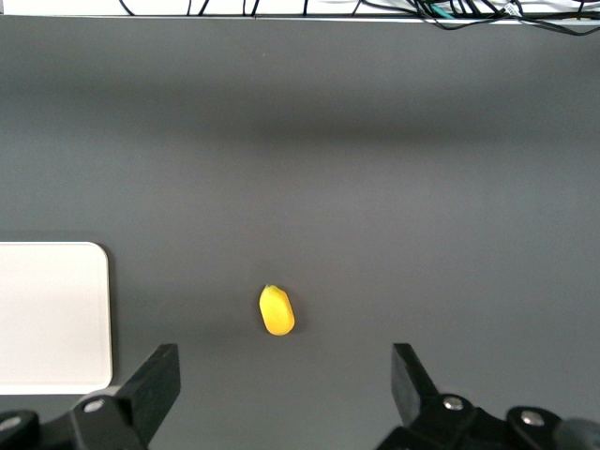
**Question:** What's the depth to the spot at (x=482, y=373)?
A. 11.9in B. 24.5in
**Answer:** B.

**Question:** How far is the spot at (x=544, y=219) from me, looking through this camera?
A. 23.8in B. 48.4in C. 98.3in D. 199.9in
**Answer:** A.

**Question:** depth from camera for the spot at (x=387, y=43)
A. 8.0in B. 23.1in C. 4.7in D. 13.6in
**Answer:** B.

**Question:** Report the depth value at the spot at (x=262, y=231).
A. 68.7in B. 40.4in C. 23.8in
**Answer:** C.

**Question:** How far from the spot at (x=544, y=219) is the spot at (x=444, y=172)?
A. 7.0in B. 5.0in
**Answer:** A.

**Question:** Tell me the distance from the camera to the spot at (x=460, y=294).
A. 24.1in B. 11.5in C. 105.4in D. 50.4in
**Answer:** A.

